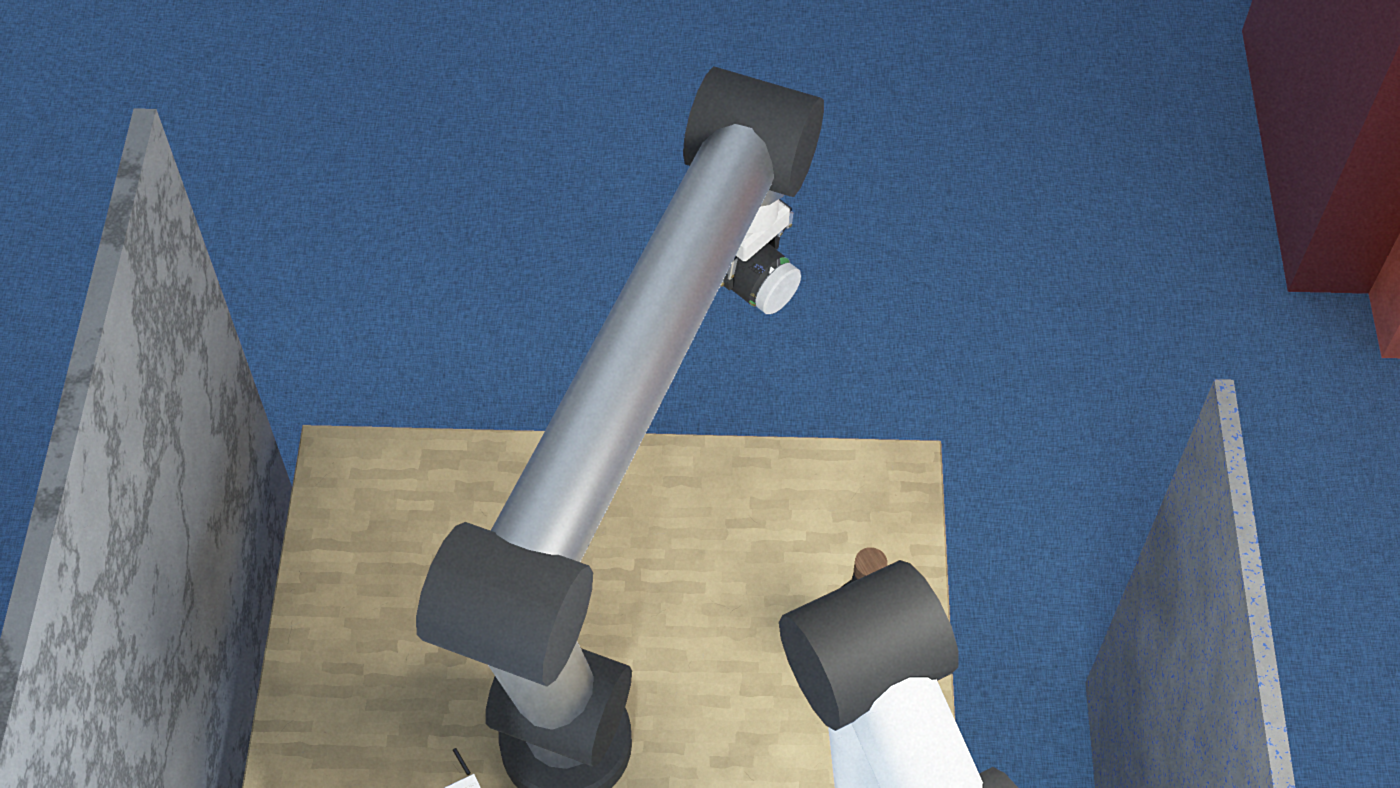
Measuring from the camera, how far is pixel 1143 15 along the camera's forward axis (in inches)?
130.18

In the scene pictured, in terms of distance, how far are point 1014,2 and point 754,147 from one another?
1722 mm

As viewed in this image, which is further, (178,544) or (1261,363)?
(1261,363)

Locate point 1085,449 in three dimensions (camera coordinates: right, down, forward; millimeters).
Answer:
(580, 83, 2823)

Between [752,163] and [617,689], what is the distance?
0.504 metres

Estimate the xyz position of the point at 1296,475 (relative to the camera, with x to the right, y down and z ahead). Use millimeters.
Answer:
(890, 122, 2799)

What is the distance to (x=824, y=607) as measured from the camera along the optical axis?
4.635 ft

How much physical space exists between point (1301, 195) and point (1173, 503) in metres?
0.980

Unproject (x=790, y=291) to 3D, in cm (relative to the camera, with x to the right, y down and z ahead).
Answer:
(9.6, -10.8, 198.7)

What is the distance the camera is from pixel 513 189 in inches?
121.67

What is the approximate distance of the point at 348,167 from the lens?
122.62 inches

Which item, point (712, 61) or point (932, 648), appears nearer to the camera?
point (932, 648)

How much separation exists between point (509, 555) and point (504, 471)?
1.944 ft

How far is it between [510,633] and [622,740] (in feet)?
1.444

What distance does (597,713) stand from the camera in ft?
5.624

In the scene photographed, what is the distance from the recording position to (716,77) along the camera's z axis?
177.4cm

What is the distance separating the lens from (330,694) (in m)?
1.900

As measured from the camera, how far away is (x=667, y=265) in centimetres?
164.8

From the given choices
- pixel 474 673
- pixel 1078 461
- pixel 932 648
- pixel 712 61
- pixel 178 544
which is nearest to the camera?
pixel 932 648

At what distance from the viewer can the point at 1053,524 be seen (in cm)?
275.3

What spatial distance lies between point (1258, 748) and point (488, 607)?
2.590 ft

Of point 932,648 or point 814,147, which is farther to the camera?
point 814,147

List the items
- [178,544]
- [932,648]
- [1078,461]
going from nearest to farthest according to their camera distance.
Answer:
[932,648] → [178,544] → [1078,461]
